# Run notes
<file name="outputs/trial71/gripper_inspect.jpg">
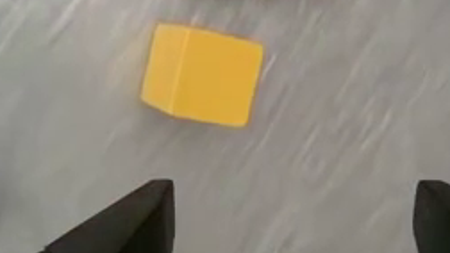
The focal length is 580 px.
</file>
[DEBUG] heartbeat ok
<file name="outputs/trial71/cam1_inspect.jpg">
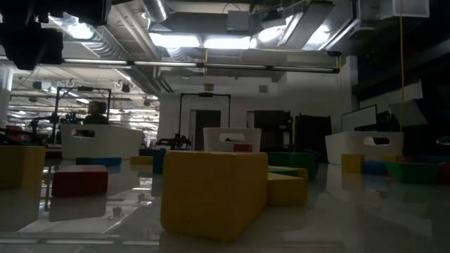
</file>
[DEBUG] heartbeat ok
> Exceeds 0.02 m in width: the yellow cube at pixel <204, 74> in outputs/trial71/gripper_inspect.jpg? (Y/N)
Y
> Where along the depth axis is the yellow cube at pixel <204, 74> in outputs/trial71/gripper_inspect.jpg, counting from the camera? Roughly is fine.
0.19 m
